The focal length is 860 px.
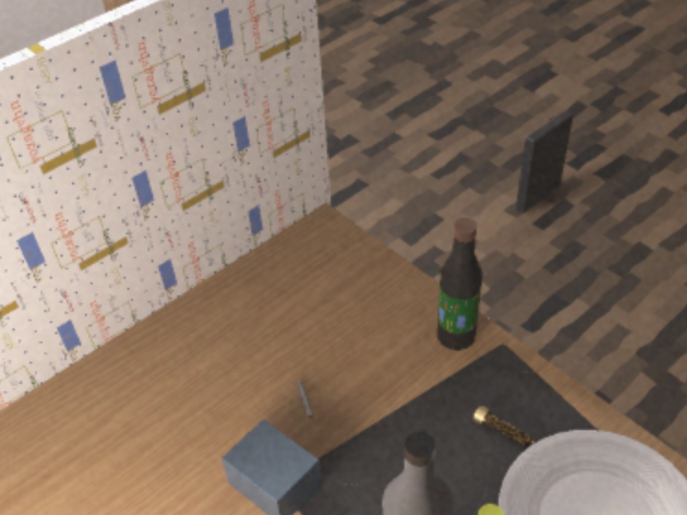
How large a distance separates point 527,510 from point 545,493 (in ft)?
0.128

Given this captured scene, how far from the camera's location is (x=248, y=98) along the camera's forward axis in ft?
4.210

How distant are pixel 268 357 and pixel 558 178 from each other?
5.704 ft

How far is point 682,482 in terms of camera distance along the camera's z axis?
1.098 m

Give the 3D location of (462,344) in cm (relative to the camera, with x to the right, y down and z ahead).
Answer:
(17.9, 13.0, 128.6)

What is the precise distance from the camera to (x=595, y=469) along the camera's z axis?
1136 millimetres

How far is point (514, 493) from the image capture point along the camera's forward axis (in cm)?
110.4

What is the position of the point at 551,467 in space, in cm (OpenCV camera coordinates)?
(27.9, 28.2, 113.6)

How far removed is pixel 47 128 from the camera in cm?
107.5

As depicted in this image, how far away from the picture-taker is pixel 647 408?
7.248 ft

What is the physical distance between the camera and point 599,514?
1.091 m

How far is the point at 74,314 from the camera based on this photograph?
4.146 feet

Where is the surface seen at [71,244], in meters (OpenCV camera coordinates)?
(-0.370, -0.017, 1.193)

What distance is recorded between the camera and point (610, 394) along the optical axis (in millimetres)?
2247
